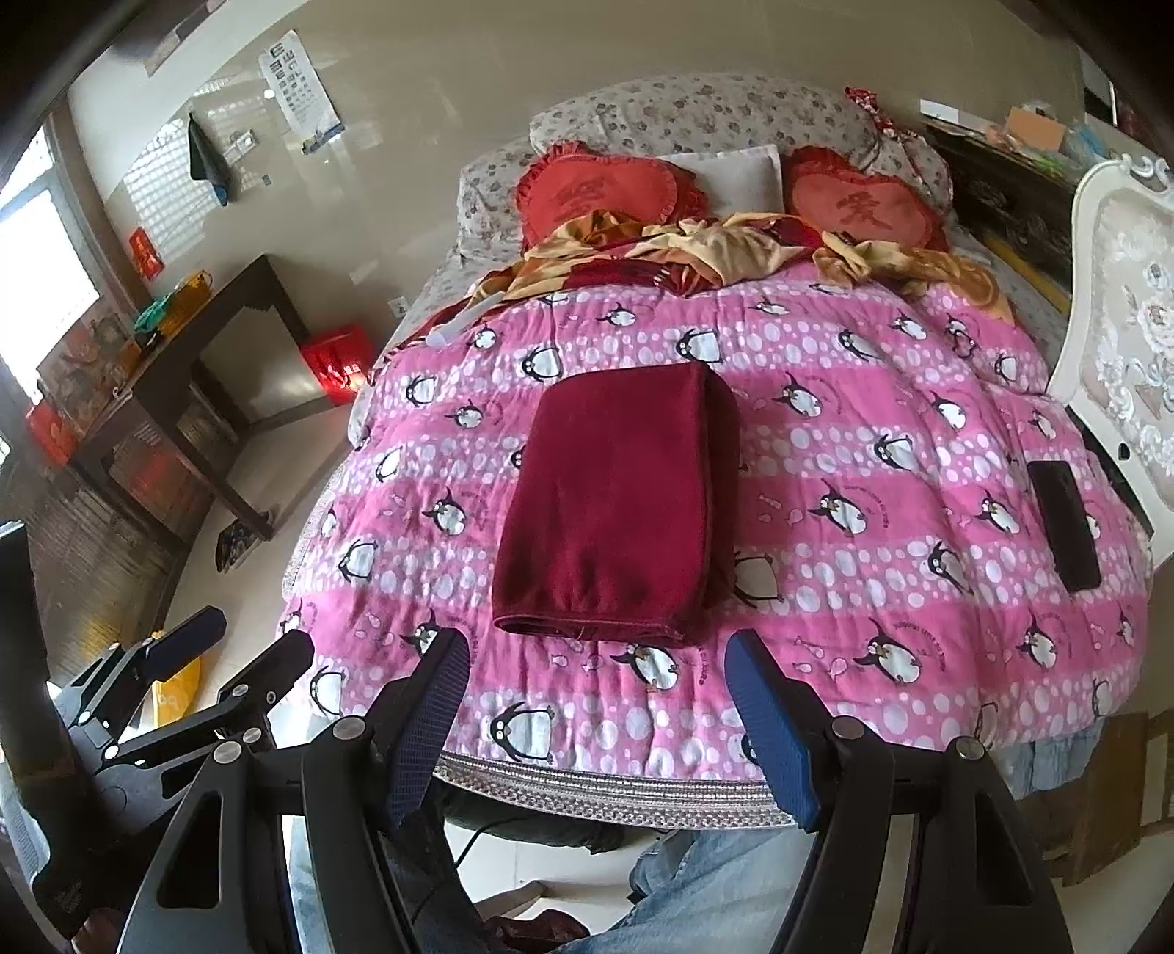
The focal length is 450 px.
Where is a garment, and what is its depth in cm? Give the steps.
Position in the image: (617, 514)
Opposite edges: (514, 490), (736, 509)
Apparent span = sqrt((736 - 514)^2 + (509 - 490)^2) = 223 px
Actual span ≈ 19.6 cm
Depth = focal length * actual span / apparent span = 450 * 19.6 / 223 = 39.6 cm
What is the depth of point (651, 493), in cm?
37.2
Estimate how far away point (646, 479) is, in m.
0.379
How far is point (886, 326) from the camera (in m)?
0.448
